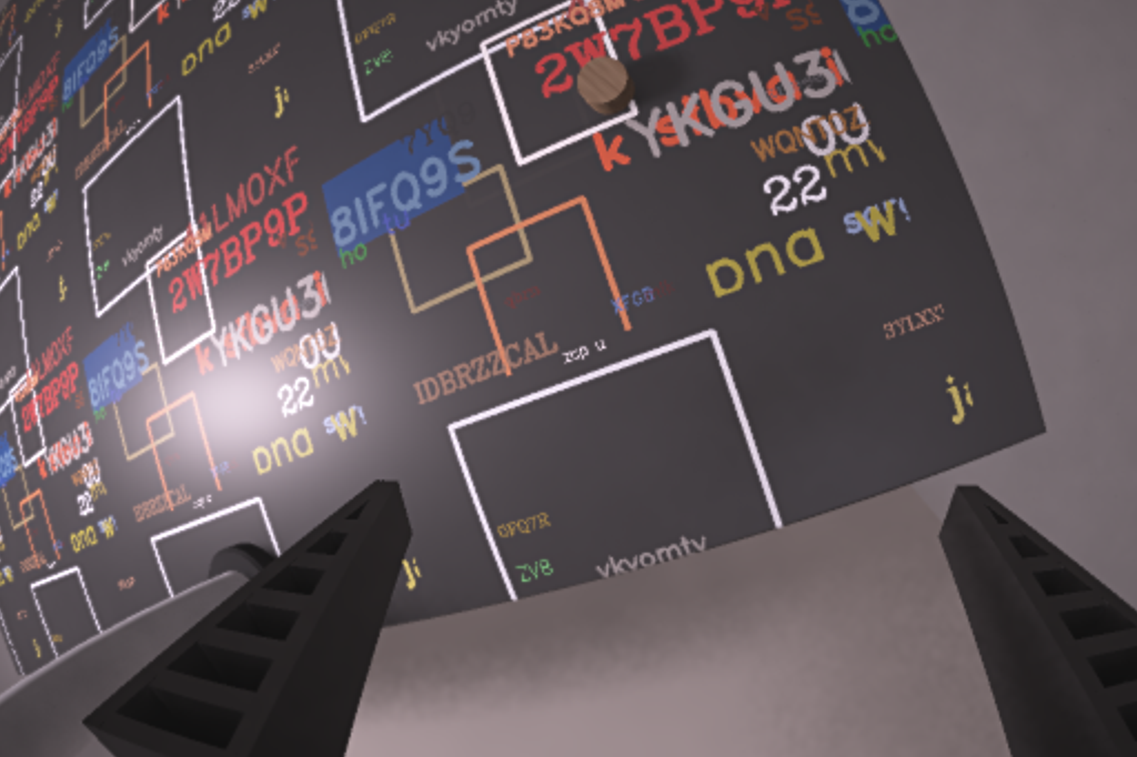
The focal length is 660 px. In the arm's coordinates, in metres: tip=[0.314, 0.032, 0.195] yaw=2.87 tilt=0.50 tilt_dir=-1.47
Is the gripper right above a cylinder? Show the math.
Cylinder: pixel (605, 85)
Going straight down, the gripper lands at: (752, 393)
Offset right in the picture: about -0.085 m
Offset up in the picture: about 0.178 m
Picture right, in the arm's axes = (cos(yaw), sin(yaw)) = (cos(2.87), sin(2.87)) = (-0.963, 0.268)
Picture up, in the arm's axes = (-sin(yaw), cos(yaw)) = (-0.268, -0.963)
Move = offset right * picture right + offset up * picture up = -0.085 * (-0.963, 0.268) + 0.178 * (-0.268, -0.963) = (0.034, -0.194) m
Target = tip + move = (0.314, 0.032) + (0.034, -0.194) = (0.348, -0.162) m
Distance to move = sqrt(0.034^2 + (-0.194)^2) = 0.197 m
Lined up (within 0.02 m)? 0.197 >= 0.02, so no
